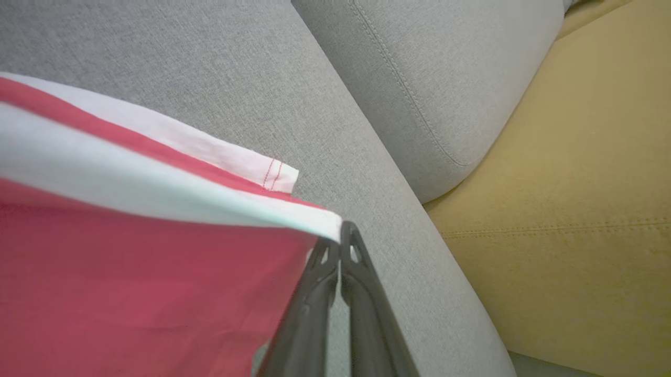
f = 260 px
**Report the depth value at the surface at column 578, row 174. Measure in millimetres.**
I'd say 317 millimetres.

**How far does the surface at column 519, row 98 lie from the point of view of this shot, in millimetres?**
558 millimetres or so.

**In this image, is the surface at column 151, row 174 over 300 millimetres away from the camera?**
No.

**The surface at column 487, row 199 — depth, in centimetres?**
39.6 centimetres, roughly.

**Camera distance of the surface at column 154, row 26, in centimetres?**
Maybe 15.2 centimetres.

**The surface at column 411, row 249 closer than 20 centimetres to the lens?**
No.

